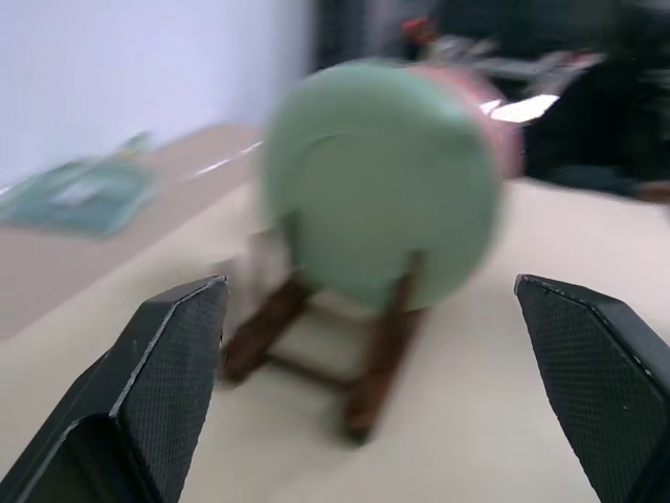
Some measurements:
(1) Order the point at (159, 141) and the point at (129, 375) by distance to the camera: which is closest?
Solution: point at (129, 375)
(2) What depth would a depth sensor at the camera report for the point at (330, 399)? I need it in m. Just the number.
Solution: 0.278
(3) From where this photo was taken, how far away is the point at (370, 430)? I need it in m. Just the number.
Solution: 0.248
